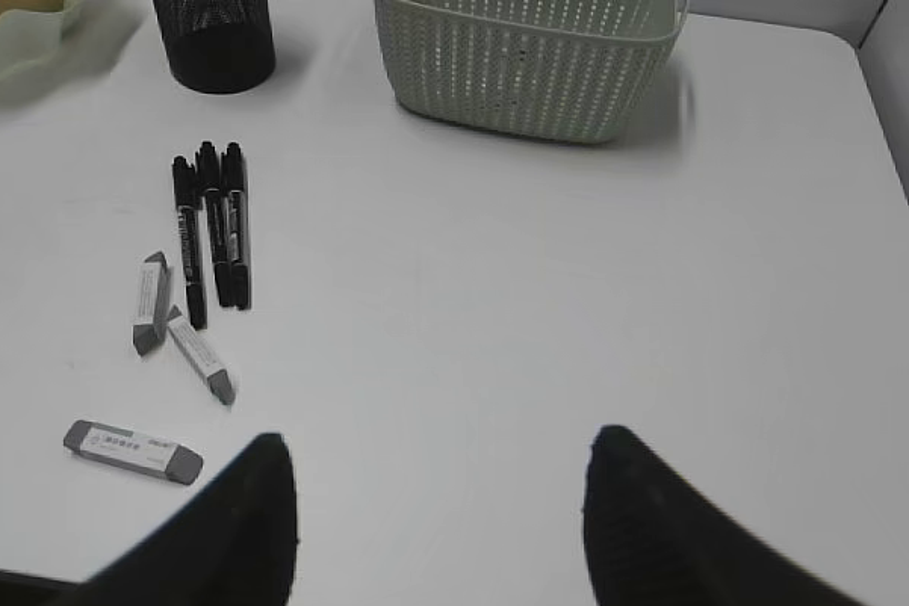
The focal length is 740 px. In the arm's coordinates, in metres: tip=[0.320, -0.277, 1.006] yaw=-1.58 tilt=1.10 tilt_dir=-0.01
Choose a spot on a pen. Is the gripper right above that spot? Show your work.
Pen: at (185, 180)
Where the gripper would land: below the picture
Gap right in the picture ≈ -0.151 m
Gap up in the picture ≈ 0.309 m
Picture right, in the arm's axes = (cos(yaw), sin(yaw)) = (cos(-1.58), sin(-1.58)) = (-0.009, -1.000)
Picture up, in the arm's axes = (-sin(yaw), cos(yaw)) = (1.000, -0.009)
Move = gap right · picture right + gap up · picture up = -0.151 · (-0.009, -1.000) + 0.309 · (1.000, -0.009) = (0.310, 0.148) m
New position = tip + move = (0.320, -0.277) + (0.310, 0.148) = (0.630, -0.129) m
Length of the move = √(0.310² + 0.148²) = 0.344 m
Lined up (within 0.02 m)? 0.344 ≥ 0.02, so no
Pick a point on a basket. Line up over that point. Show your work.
Basket: at (545, 68)
Where the gripper would land: below the picture
Gap right in the picture ≈ 0.071 m
Gap up in the picture ≈ 0.364 m
Picture right, in the arm's axes = (cos(yaw), sin(yaw)) = (cos(-1.58), sin(-1.58)) = (-0.009, -1.000)
Picture up, in the arm's axes = (-sin(yaw), cos(yaw)) = (1.000, -0.009)
Move = gap right · picture right + gap up · picture up = 0.071 · (-0.009, -1.000) + 0.364 · (1.000, -0.009) = (0.363, -0.074) m
New position = tip + move = (0.320, -0.277) + (0.363, -0.074) = (0.683, -0.351) m
Length of the move = √(0.363² + (-0.074)²) = 0.370 m
Lined up before moving (within 0.02 m)? 0.370 ≥ 0.02, so no
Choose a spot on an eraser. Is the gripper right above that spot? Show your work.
Eraser: at (114, 446)
Where the gripper would land: below the picture
Gap right in the picture ≈ -0.148 m
Gap up in the picture ≈ 0.125 m
Picture right, in the arm's axes = (cos(yaw), sin(yaw)) = (cos(-1.58), sin(-1.58)) = (-0.009, -1.000)
Picture up, in the arm's axes = (-sin(yaw), cos(yaw)) = (1.000, -0.009)
Move = gap right · picture right + gap up · picture up = -0.148 · (-0.009, -1.000) + 0.125 · (1.000, -0.009) = (0.126, 0.147) m
New position = tip + move = (0.320, -0.277) + (0.126, 0.147) = (0.446, -0.130) m
Length of the move = √(0.126² + 0.147²) = 0.194 m
Lined up (within 0.02 m)? 0.194 ≥ 0.02, so no
